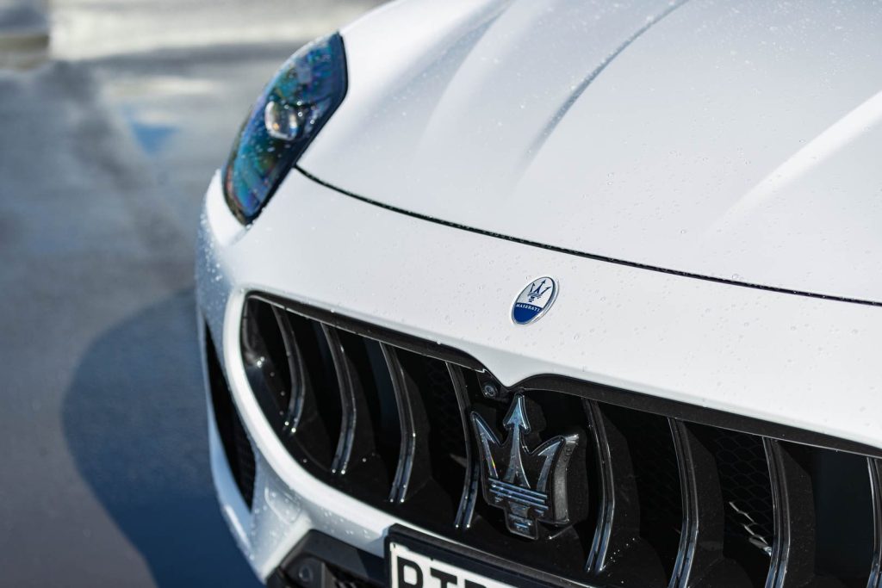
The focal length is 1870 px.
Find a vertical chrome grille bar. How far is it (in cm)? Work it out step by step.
Location: (614, 503)
Edges: (594, 402), (621, 577)
Size in pixels = sqrt((621 - 594)^2 + (577 - 402)^2) = 177 px
True size ≈ 21.9 cm
Depth = focal length * true size / size in pixels = 1870 * 21.9 / 177 = 231.4 cm
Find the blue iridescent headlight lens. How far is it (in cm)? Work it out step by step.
Location: (283, 123)
Edges: (232, 210), (338, 35)
Size in pixels = sqrt((338 - 232)^2 + (210 - 35)^2) = 205 px
True size ≈ 30.9 cm
Depth = focal length * true size / size in pixels = 1870 * 30.9 / 205 = 281.9 cm
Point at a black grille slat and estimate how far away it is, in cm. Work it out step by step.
Location: (467, 434)
Edges: (460, 367), (470, 525)
Size in pixels = sqrt((470 - 460)^2 + (525 - 367)^2) = 158 px
True size ≈ 20.8 cm
Depth = focal length * true size / size in pixels = 1870 * 20.8 / 158 = 246.2 cm
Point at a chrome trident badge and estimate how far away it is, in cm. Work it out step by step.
Location: (524, 472)
Edges: (506, 415), (537, 537)
Size in pixels = sqrt((537 - 506)^2 + (537 - 415)^2) = 126 px
True size ≈ 15.7 cm
Depth = focal length * true size / size in pixels = 1870 * 15.7 / 126 = 233.0 cm
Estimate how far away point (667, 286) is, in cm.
222.8
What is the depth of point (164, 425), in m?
3.766
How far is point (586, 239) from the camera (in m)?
2.329
